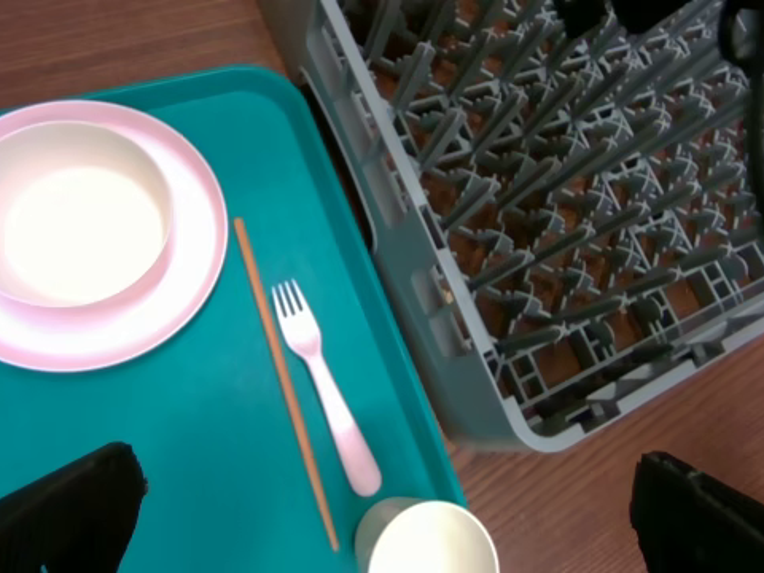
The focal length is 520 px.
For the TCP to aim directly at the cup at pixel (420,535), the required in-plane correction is 1.9 centimetres right and 17.6 centimetres down.
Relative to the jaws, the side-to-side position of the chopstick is 10.8 centimetres left.
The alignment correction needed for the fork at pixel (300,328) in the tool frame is 6.3 centimetres left and 11.6 centimetres down.
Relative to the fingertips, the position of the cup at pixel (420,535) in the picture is lower.
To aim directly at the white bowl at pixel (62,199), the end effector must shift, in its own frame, down.
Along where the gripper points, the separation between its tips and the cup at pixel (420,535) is 12.4 centimetres.
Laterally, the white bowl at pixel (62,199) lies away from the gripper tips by 22.1 centimetres left.
